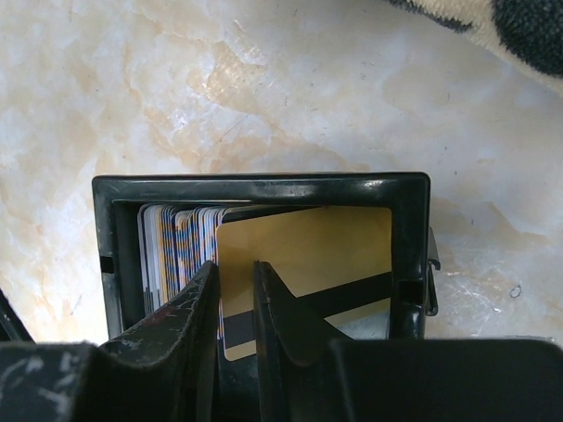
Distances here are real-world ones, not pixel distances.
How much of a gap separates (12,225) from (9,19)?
0.139 m

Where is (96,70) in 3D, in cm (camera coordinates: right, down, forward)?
(-10.9, -8.3, 22.8)

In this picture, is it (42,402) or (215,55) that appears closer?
(42,402)

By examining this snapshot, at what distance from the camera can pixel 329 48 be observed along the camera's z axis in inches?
7.47

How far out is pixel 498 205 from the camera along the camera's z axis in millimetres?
182

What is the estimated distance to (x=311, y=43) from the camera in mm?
192

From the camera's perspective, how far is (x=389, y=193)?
12.2cm

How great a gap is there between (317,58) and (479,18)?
0.106 m

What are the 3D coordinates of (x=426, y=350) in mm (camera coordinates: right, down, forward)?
(12, 12, 35)

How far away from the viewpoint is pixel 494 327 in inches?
7.55

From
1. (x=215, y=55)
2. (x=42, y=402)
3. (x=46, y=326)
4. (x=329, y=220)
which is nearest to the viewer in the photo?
(x=42, y=402)

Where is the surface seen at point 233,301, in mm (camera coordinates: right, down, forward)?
(-18, 34, 149)

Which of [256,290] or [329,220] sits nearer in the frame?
[256,290]

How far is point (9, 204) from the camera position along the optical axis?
0.269 meters

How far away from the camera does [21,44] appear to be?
24.0 centimetres

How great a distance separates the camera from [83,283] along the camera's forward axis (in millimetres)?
263

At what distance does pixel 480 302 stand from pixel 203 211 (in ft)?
0.442

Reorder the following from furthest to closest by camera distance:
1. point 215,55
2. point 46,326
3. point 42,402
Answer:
1. point 46,326
2. point 215,55
3. point 42,402

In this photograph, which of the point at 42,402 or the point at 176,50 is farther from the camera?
the point at 176,50

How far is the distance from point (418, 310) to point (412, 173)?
0.140 feet

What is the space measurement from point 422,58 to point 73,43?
0.639 feet

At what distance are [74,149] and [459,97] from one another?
21.7 centimetres

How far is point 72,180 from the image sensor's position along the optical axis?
248 mm
